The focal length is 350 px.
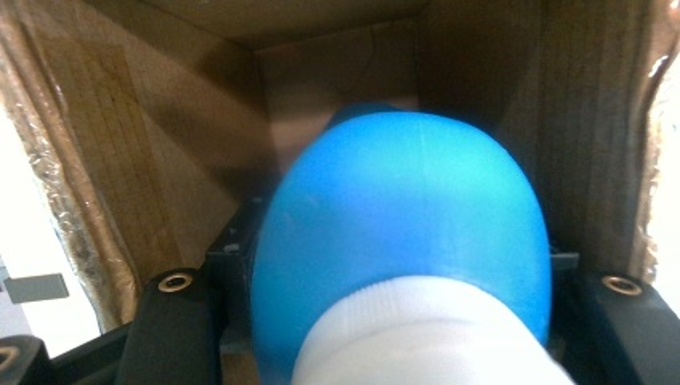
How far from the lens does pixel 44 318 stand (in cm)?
27.7

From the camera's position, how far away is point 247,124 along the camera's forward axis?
6.62 inches

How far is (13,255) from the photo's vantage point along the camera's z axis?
263 millimetres

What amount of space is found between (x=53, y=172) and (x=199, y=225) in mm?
39

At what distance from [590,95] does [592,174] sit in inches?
0.64

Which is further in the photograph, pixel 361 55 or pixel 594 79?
pixel 361 55

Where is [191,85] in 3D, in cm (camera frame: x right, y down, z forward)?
(-4.7, -3.4, 11.0)

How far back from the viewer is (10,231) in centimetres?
25.8

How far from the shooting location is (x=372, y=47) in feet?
0.67

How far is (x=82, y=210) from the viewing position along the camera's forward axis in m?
0.06

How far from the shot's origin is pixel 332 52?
204 millimetres

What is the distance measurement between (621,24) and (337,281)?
68 millimetres

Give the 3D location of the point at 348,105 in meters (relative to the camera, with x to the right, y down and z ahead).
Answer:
(0.005, -0.053, 0.211)

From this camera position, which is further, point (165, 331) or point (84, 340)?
point (84, 340)

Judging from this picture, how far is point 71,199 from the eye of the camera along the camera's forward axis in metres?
0.06

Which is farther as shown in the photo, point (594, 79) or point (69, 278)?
point (69, 278)

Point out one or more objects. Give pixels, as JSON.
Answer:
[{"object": "blue bottle", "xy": [401, 233]}]
